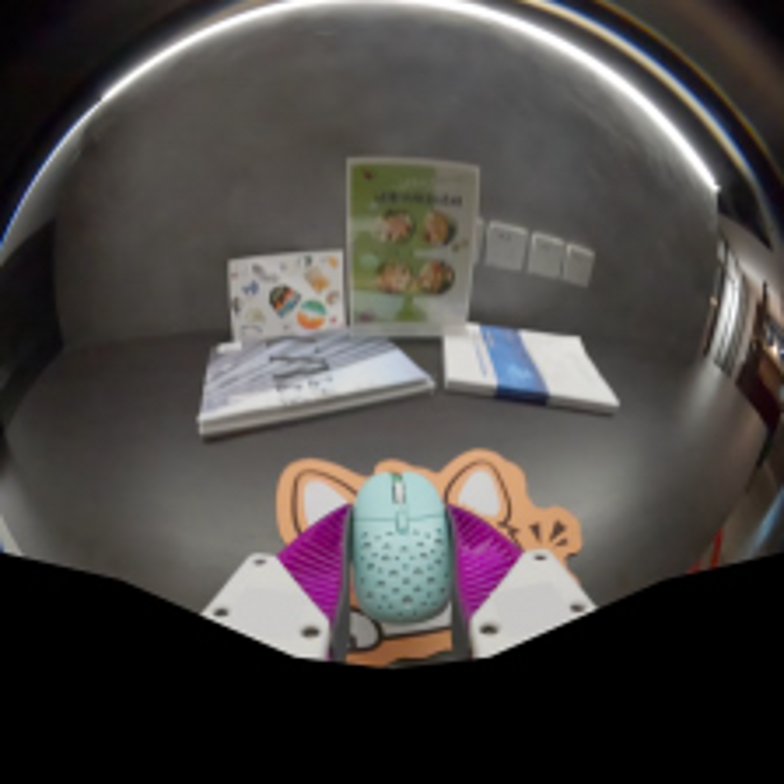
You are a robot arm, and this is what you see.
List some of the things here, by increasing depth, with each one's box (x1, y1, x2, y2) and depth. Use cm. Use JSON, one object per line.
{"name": "orange cat-shaped mouse pad", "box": [276, 452, 581, 665], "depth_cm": 27.9}
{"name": "white and grey book", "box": [196, 332, 434, 438], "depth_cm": 40.2}
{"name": "green picture book", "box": [346, 158, 480, 336], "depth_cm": 44.0}
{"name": "white book with blue band", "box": [444, 322, 620, 413], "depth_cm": 46.0}
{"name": "white card with stickers", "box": [228, 248, 346, 343], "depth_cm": 49.7}
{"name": "white wall socket", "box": [486, 220, 528, 273], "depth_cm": 54.5}
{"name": "white wall socket", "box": [528, 234, 564, 280], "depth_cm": 55.6}
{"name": "white wall socket", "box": [564, 245, 595, 287], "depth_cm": 57.8}

